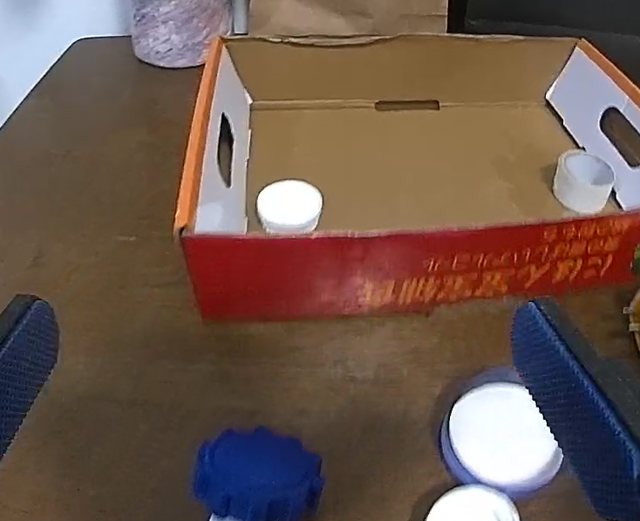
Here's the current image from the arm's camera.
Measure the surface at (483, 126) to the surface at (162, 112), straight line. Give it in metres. Around 0.279 metres
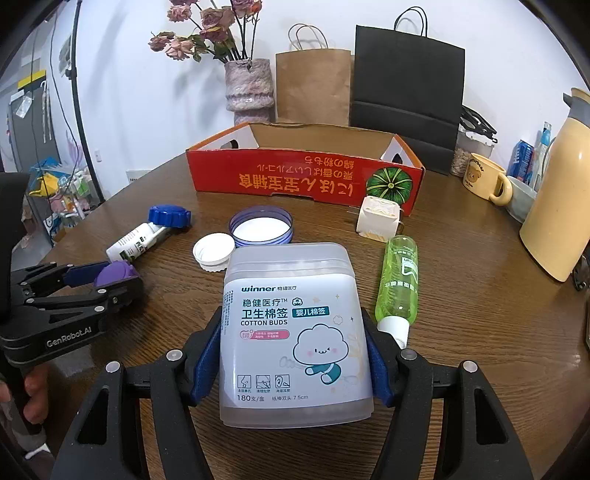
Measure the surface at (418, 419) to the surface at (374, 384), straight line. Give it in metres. Around 0.031 metres
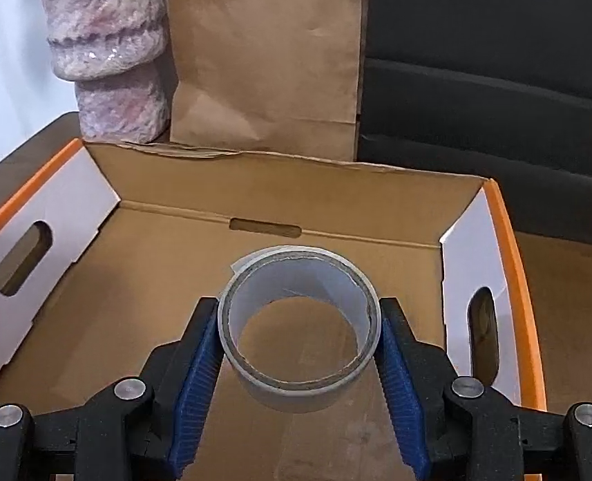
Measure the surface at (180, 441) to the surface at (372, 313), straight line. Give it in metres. Around 0.061 metres
